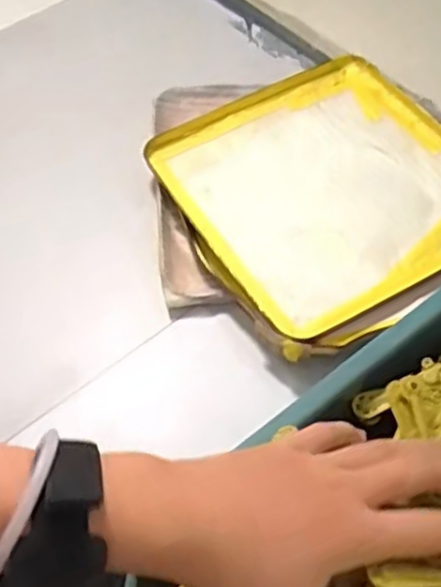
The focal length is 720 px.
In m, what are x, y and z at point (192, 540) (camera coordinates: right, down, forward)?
(-0.011, 0.097, 0.286)

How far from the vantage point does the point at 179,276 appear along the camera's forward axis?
0.571 metres

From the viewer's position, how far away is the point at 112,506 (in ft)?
0.921

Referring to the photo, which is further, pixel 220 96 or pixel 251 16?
pixel 251 16

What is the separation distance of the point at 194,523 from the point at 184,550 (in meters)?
0.011

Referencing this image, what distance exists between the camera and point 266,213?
1.946 ft

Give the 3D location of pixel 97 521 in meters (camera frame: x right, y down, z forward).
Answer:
(-0.047, 0.087, 0.276)

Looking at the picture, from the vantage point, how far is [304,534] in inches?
11.65

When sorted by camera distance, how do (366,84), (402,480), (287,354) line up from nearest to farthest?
(402,480), (287,354), (366,84)

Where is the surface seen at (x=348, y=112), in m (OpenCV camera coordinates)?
(0.116, -0.164, 0.656)

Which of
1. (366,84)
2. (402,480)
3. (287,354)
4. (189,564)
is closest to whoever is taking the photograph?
(189,564)

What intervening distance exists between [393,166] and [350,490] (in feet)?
1.237

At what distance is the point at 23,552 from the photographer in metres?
0.279

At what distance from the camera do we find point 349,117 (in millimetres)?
656

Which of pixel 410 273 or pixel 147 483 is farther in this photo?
pixel 410 273

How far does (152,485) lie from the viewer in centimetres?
29.7

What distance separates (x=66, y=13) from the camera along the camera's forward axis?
771mm

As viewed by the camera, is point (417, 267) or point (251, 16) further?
point (251, 16)

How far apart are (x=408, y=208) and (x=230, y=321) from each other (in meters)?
0.178

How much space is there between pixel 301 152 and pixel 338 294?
15.0 cm

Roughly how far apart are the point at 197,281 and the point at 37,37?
0.362 meters

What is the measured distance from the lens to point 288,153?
24.90 inches

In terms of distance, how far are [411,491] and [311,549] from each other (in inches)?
2.47
